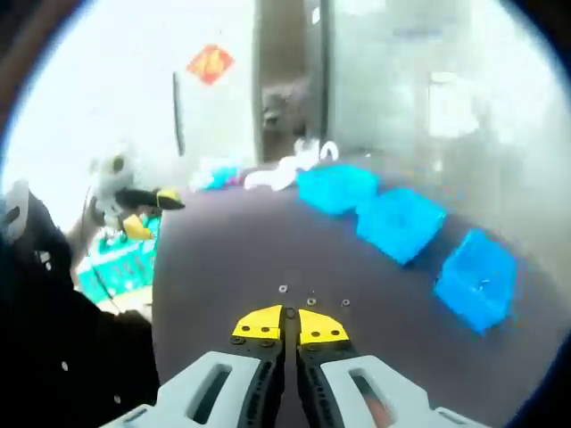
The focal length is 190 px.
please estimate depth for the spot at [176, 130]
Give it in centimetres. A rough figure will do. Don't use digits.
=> one hundred twenty-three centimetres
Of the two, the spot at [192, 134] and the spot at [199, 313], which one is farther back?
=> the spot at [192, 134]
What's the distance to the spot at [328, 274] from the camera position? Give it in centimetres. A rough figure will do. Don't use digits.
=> twenty-four centimetres
